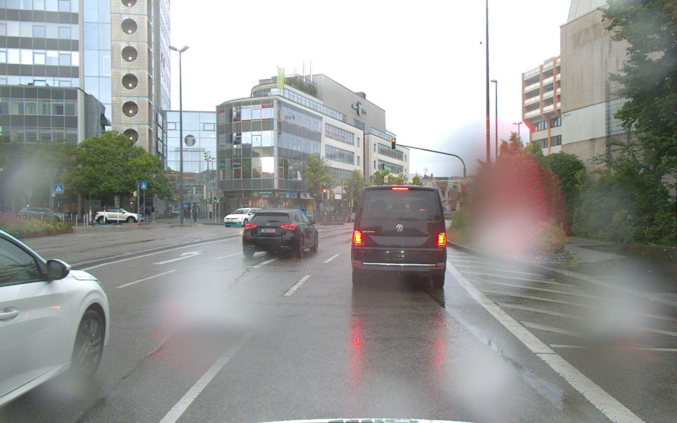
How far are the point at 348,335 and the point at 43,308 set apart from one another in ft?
22.4

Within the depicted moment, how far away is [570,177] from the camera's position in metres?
28.1

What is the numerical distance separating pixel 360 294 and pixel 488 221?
13.1m

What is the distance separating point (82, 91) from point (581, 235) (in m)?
69.6

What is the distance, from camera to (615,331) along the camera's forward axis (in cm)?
740

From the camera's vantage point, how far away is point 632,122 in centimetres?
2198

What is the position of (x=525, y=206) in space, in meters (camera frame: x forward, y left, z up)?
(17.94, -5.71, 0.05)

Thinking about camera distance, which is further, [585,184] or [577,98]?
[577,98]

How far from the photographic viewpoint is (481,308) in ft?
29.0

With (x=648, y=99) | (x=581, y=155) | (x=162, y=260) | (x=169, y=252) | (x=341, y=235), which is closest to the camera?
(x=341, y=235)

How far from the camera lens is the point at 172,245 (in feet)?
72.7

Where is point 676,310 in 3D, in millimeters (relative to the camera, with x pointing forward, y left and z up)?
(8699, -5087, -1489)

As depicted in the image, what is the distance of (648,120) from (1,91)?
77.2m

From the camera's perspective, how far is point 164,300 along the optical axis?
9.49 m

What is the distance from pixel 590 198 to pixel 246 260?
1582 cm

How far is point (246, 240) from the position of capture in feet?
54.0

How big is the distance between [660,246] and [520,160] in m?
5.44

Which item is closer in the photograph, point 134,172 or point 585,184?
point 585,184

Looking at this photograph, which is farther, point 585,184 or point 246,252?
point 585,184

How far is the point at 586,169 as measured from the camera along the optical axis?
29.8m

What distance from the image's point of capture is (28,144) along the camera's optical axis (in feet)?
242

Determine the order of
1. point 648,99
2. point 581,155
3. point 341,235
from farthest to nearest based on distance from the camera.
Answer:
point 581,155, point 648,99, point 341,235

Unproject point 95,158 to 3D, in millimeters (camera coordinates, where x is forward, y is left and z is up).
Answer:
(67218, 29383, 5585)
